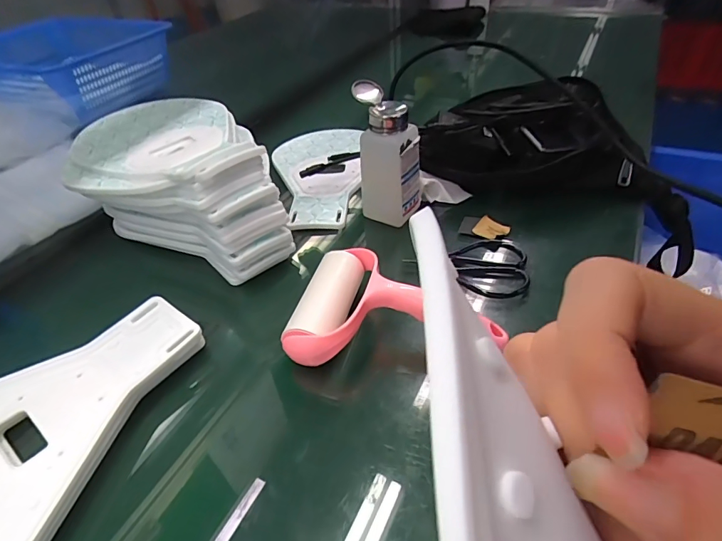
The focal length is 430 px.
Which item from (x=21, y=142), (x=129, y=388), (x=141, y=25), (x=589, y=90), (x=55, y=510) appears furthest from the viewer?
(x=141, y=25)

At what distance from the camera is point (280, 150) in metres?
0.650

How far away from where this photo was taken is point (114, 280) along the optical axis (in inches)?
21.46

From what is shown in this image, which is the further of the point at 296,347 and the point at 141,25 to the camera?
the point at 141,25

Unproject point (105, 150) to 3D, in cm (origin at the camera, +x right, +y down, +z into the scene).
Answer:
(-28.1, -13.2, 47.4)

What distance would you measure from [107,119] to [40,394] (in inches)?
12.91

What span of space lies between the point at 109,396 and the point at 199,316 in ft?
0.801

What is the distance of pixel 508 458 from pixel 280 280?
1.359ft

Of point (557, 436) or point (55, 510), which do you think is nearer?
point (557, 436)

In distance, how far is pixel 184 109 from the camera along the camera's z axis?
531mm

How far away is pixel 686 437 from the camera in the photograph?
0.312ft

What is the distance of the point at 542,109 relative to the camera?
49.7 centimetres

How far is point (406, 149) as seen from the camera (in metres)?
0.442

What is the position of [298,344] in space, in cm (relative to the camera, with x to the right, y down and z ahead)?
(-4.9, 5.8, 34.0)

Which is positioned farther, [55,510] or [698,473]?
[55,510]

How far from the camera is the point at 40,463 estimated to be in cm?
29.7

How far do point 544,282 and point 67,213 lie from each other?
58.4 centimetres

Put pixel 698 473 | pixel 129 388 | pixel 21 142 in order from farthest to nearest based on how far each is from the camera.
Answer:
1. pixel 21 142
2. pixel 129 388
3. pixel 698 473

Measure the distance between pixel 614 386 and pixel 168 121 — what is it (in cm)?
54.9

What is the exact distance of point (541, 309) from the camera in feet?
1.302

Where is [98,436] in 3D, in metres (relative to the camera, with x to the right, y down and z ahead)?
(-0.191, 0.120, 0.314)

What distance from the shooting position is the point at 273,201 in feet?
1.380

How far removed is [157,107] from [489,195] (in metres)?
0.425
